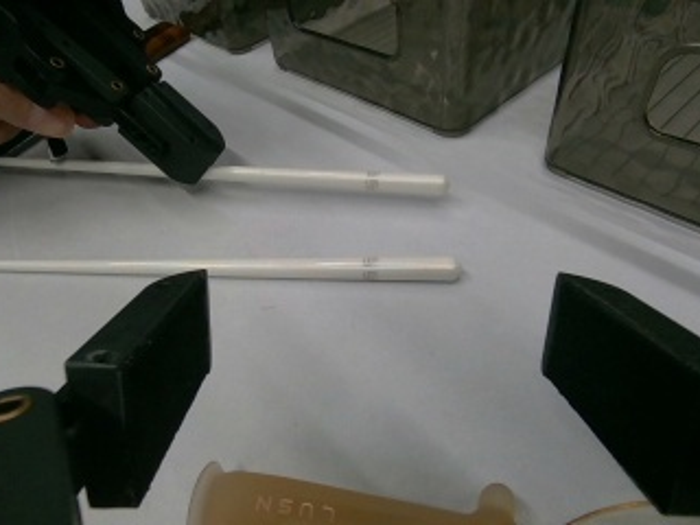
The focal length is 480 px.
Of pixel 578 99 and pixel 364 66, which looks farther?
pixel 364 66

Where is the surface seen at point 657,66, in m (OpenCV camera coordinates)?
(0.101, -0.064, 0.160)

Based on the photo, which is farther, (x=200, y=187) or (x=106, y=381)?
(x=200, y=187)

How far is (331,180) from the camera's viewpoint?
0.211 m

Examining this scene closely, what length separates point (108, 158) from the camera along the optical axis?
261 millimetres

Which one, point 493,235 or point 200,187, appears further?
point 200,187

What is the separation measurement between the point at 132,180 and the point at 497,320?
19.3cm

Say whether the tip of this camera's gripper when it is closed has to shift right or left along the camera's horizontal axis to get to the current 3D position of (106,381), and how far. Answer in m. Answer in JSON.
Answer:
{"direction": "left", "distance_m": 0.035}

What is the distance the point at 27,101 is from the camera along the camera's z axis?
0.190 m

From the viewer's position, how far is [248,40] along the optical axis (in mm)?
332

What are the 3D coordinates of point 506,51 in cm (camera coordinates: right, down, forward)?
(7.3, -9.9, 22.5)

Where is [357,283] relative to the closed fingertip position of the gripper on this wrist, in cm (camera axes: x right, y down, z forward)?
(-0.1, 0.1, 6.8)

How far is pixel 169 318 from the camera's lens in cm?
7.4

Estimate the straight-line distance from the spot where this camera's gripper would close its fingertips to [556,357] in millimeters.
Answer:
42

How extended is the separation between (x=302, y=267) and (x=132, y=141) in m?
0.099

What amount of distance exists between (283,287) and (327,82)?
15.2cm

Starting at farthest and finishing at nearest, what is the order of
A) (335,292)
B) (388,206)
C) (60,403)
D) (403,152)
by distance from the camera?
(403,152)
(388,206)
(335,292)
(60,403)

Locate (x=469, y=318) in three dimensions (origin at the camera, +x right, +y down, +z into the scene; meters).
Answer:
(0.041, 0.019, 0.165)

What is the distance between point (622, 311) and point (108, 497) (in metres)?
0.084

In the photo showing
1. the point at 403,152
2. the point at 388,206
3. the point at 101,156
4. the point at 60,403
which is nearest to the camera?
the point at 60,403

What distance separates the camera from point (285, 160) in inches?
9.44

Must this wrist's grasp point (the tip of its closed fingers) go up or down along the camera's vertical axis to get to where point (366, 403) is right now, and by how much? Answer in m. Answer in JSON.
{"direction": "down", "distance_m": 0.037}

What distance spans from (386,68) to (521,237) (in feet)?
0.367

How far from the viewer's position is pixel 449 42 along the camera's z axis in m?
0.204

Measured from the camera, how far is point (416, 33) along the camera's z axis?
21.1cm

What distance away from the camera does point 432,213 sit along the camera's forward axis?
201 millimetres

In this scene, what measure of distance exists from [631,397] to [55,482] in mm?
79
